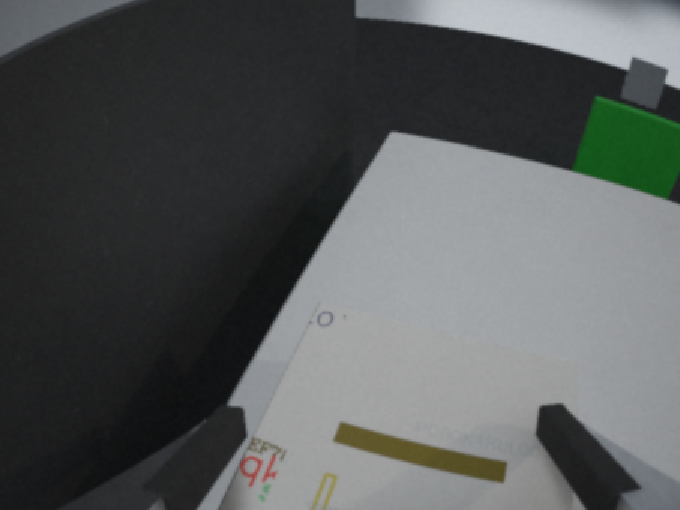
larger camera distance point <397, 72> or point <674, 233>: Point <397, 72>.
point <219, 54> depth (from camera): 14.5 centimetres.
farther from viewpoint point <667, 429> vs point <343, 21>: Point <343, 21>.
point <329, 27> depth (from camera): 23.1 centimetres.
